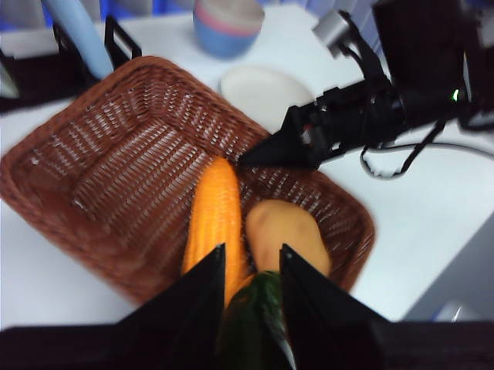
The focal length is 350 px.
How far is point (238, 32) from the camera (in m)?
0.692
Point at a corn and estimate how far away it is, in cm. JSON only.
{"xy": [214, 220], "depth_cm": 33.4}
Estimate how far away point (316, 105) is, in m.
0.304
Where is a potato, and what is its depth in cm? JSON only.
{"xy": [287, 235], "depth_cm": 33.0}
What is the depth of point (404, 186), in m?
0.646
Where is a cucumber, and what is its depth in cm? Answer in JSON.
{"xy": [258, 324], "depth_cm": 10.7}
